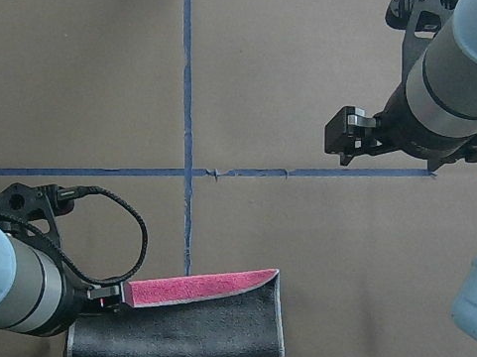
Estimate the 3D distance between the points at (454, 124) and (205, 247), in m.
0.397
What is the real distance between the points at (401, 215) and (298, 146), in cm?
15.9
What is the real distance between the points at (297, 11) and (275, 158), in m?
0.240
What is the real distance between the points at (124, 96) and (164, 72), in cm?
6.5
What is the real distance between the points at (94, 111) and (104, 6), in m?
0.171
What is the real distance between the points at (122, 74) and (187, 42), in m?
0.106
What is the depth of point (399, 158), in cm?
90.5
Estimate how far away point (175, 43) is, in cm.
97.1
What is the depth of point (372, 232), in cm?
86.5
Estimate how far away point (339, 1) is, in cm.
99.0
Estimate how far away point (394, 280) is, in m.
0.850
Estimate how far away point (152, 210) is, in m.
0.879
